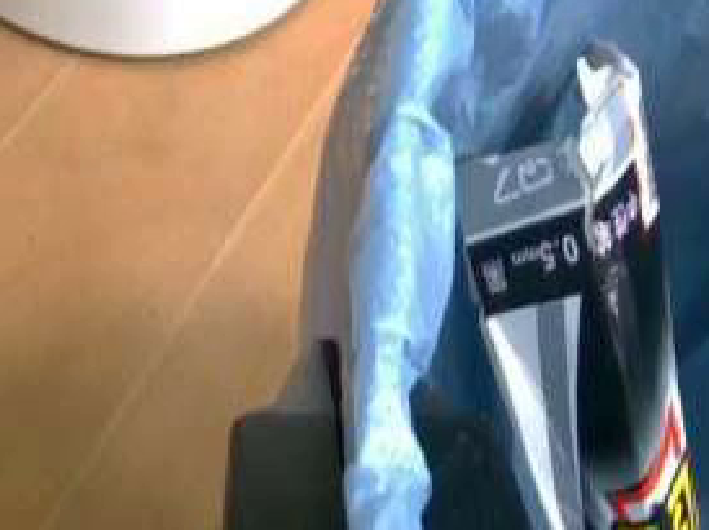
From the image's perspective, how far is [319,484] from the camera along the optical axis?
109 millimetres

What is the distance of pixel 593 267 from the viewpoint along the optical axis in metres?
0.158

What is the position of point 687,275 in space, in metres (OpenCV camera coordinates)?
(0.088, 0.003, 0.232)

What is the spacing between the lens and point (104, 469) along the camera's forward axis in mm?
445

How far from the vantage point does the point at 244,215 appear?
541mm

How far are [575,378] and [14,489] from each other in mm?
351

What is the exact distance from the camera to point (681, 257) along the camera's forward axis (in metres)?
0.229

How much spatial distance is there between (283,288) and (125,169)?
0.381 ft

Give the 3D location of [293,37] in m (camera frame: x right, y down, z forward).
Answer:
(-0.045, -0.121, 0.620)

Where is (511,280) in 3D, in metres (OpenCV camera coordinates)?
(0.029, 0.003, 0.163)

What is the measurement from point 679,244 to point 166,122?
0.396 metres

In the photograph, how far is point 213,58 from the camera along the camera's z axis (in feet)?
1.941

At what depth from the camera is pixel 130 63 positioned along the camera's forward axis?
22.46 inches

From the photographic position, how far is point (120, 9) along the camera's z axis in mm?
539

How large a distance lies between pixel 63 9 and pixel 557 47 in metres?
0.430

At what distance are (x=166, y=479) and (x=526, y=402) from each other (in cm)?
32.2

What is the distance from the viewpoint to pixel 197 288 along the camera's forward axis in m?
0.509
